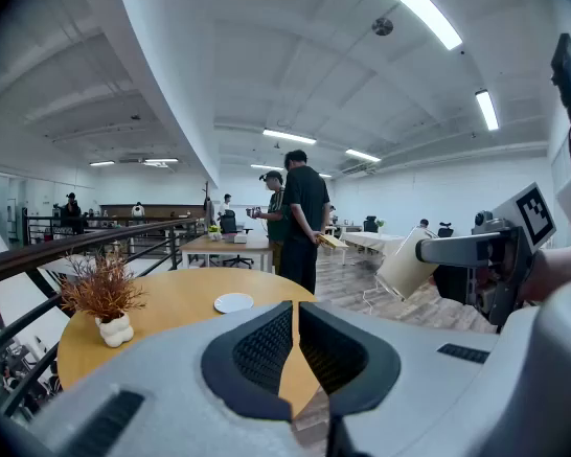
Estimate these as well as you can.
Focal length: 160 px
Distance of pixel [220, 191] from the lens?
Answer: 6.34 m
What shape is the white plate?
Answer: It's round.
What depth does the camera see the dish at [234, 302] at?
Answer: 0.59 m
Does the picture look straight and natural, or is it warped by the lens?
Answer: It's warped by a very wide-angle lens, with curved lines and dark corners.
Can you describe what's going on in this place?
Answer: This is a large, bright indoor workspace with white walls, desks, office chairs and several people. Two people stand together near a desk beyond a round wooden table, which holds a white plate and a potted plant. Dark gripper jaws are in the foreground, and a dark railing runs along the left side.
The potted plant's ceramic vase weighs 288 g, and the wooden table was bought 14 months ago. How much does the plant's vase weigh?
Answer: 288 g
